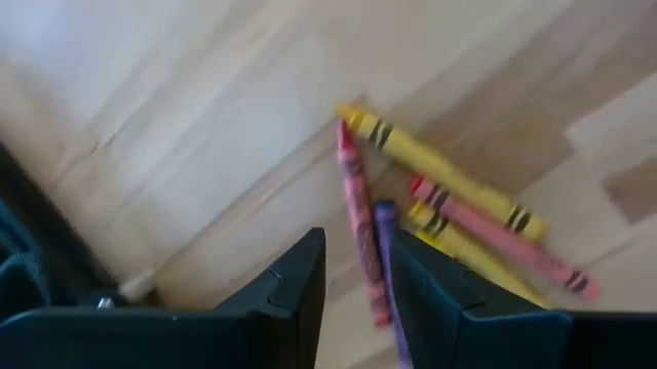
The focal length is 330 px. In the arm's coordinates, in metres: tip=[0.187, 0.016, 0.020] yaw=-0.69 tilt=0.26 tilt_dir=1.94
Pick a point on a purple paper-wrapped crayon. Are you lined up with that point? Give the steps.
Purple paper-wrapped crayon: at (384, 206)
Spot straight below the gripper: (372, 216)
Error right in the picture ≈ 0.005 m
Error up in the picture ≈ 0.005 m
Picture right, in the arm's axes = (cos(yaw), sin(yaw)) = (cos(-0.69), sin(-0.69)) = (0.771, -0.637)
Picture up, in the arm's axes = (-sin(yaw), cos(yaw)) = (0.637, 0.771)
Move = error right * picture right + error up * picture up = 0.005 * (0.771, -0.637) + 0.005 * (0.637, 0.771) = (0.007, 0.001) m
Goal = tip + move = (0.187, 0.016) + (0.007, 0.001) = (0.194, 0.017) m
Length of the move = sqrt(0.007^2 + 0.001^2) = 0.007 m
Lined up (within 0.02 m)? 0.007 < 0.02, so yes
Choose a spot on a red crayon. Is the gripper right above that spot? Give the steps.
Red crayon: at (354, 180)
Spot straight below the gripper: (372, 216)
Error right in the picture ≈ -0.008 m
Error up in the picture ≈ 0.016 m
Picture right, in the arm's axes = (cos(yaw), sin(yaw)) = (cos(-0.69), sin(-0.69)) = (0.771, -0.637)
Picture up, in the arm's axes = (-sin(yaw), cos(yaw)) = (0.637, 0.771)
Move = error right * picture right + error up * picture up = -0.008 * (0.771, -0.637) + 0.016 * (0.637, 0.771) = (0.004, 0.017) m
Goal = tip + move = (0.187, 0.016) + (0.004, 0.017) = (0.191, 0.033) m
Length of the move = sqrt(0.004^2 + 0.017^2) = 0.017 m
Lined up (within 0.02 m)? 0.017 < 0.02, so yes
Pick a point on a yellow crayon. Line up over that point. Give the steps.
Yellow crayon: at (391, 139)
Spot straight below the gripper: (372, 216)
Error right in the picture ≈ 0.007 m
Error up in the picture ≈ 0.033 m
Picture right, in the arm's axes = (cos(yaw), sin(yaw)) = (cos(-0.69), sin(-0.69)) = (0.771, -0.637)
Picture up, in the arm's axes = (-sin(yaw), cos(yaw)) = (0.637, 0.771)
Move = error right * picture right + error up * picture up = 0.007 * (0.771, -0.637) + 0.033 * (0.637, 0.771) = (0.026, 0.021) m
Goal = tip + move = (0.187, 0.016) + (0.026, 0.021) = (0.213, 0.037) m
Length of the move = sqrt(0.026^2 + 0.021^2) = 0.033 m
Lined up before the move (within 0.02 m)? 0.033 >= 0.02, so no
